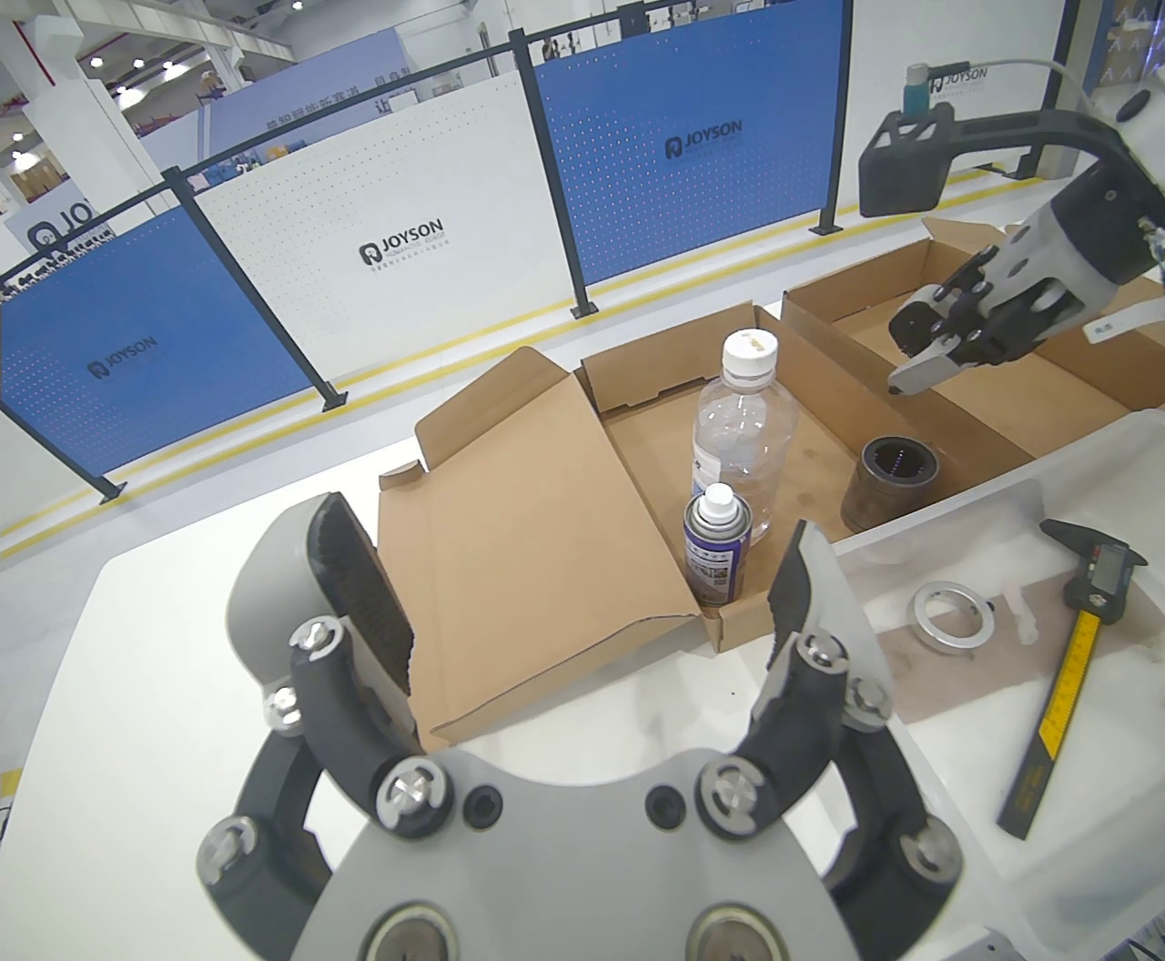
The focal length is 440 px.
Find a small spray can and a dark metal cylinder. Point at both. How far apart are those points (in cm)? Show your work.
Small spray can: at (718, 547), depth ≈ 28.3 cm
Dark metal cylinder: at (887, 483), depth ≈ 30.1 cm
Offset across the image ≈ 13.5 cm
Depth offset = 30.1 − 28.3 = 1.8 cm
Distance = √(offset across the image² + depth offset²) = √(13.5² + 1.8²) = 13.6 cm
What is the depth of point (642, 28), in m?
1.717
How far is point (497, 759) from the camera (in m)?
0.311
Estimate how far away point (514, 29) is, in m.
1.581
